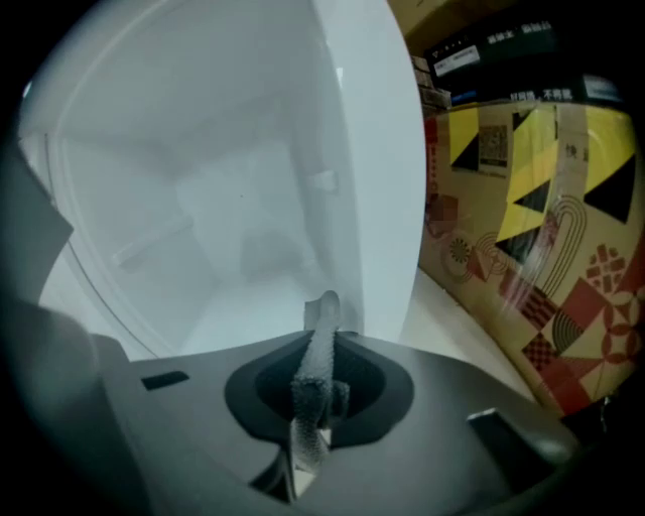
> Looking at this photo, what's the depth of the white cabinet at (201, 252)?
Maybe 21 centimeters.
> How much distance separates the camera from the grey cloth at (320, 347)?
About 9 centimeters from the camera.
> Does the point at (341, 342) lie beyond 6 centimeters of the camera? Write 1 for yes and 0 for no.
1
> What depth does the camera see the point at (277, 153) at?
Maybe 19 centimeters.
> Roughly how much farther back than the point at (217, 194) is the point at (425, 248)?
Around 10 centimeters, I think.
> What's the depth to the point at (211, 366)?
The point at (211, 366) sits about 5 centimeters away.
